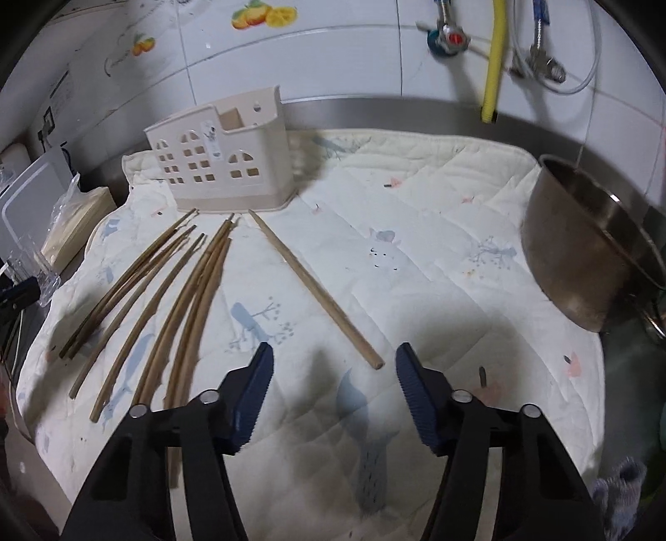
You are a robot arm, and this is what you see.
The surface at [299, 484] is how far from the camera (centimeters)? Approximately 11.0 cm.
The surface at [219, 428] is how far from the camera (centimeters)? Approximately 6.3 cm.
The surface at [162, 133] is how far from the camera (centimeters)? Approximately 22.4 cm.
The surface at [269, 353] is how far from the camera (centimeters)? Approximately 11.0 cm.
The surface at [366, 315] is how far from the camera (centimeters)? Approximately 18.5 cm.
The surface at [228, 202] is how far from the camera (centimeters)? Approximately 29.1 cm.
Give the depth of the surface at [445, 233] relative to the camera. (Unit: centimeters) Approximately 23.9 cm.
